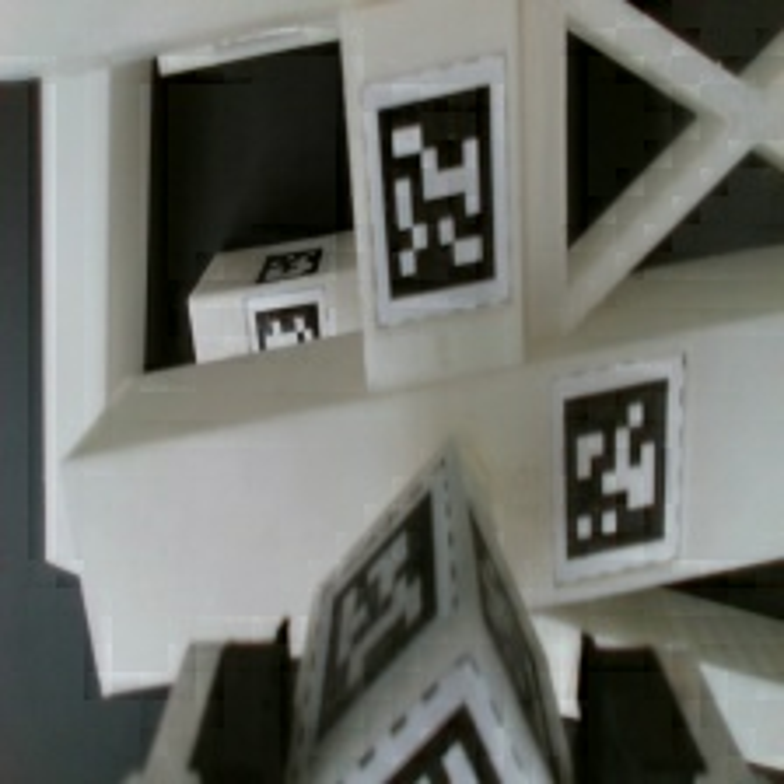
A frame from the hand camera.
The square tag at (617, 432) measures 0.023 meters across.
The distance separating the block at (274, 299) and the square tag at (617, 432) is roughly 0.102 meters.
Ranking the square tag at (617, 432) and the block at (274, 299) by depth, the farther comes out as the block.
